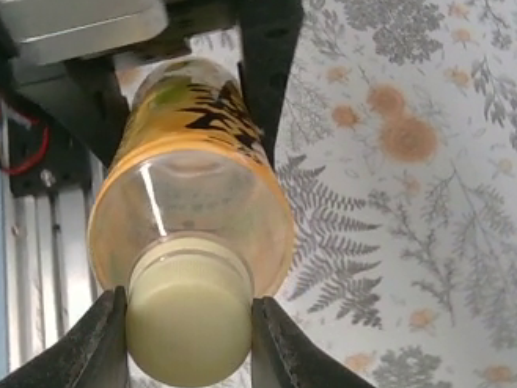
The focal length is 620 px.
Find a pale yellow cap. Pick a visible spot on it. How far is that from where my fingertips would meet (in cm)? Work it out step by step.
Where the fingertips would meet: at (192, 306), depth ≈ 14.9 cm
Pale yellow cap: at (187, 313), depth ≈ 14.1 cm
Forward = object depth − fingertip depth = 14.1 − 14.9 = -0.8 cm
Right of the fingertips ≈ -0.1 cm
Down from the fingertips ≈ 0.1 cm
Straight-line distance = √(forward² + right² + down²) = √((-0.8)² + (-0.1)² + 0.1²) = 0.8 cm
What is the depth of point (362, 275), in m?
0.47
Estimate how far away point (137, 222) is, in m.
0.18
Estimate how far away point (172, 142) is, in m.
0.18
